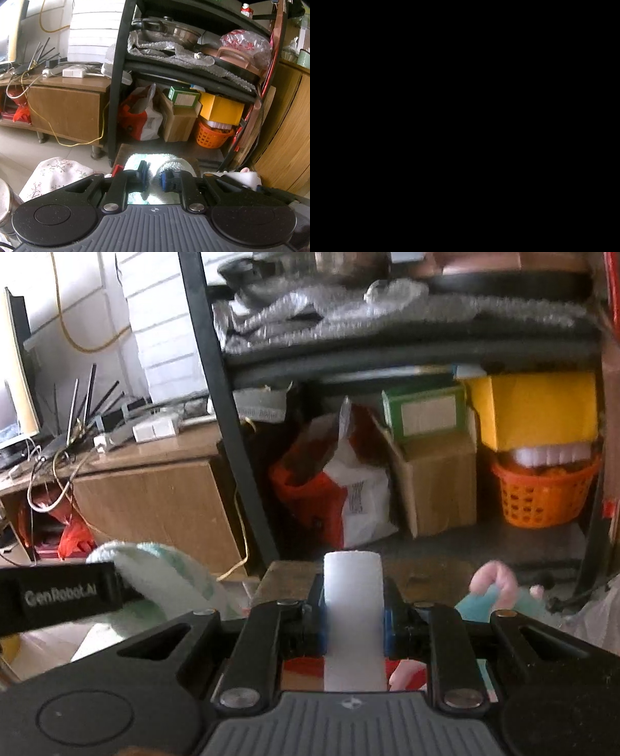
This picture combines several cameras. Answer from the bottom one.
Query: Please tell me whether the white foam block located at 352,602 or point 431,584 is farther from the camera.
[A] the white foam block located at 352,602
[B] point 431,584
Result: [B] point 431,584
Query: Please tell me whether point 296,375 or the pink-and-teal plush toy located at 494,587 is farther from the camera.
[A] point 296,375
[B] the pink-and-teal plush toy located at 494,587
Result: [A] point 296,375
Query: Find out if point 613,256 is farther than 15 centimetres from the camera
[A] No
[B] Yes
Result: [B] Yes
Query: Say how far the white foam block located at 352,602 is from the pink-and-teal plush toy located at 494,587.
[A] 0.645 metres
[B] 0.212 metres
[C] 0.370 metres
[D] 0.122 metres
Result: [D] 0.122 metres
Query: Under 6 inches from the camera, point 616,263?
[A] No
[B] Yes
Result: [A] No
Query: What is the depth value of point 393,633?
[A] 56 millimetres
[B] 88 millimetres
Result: [B] 88 millimetres
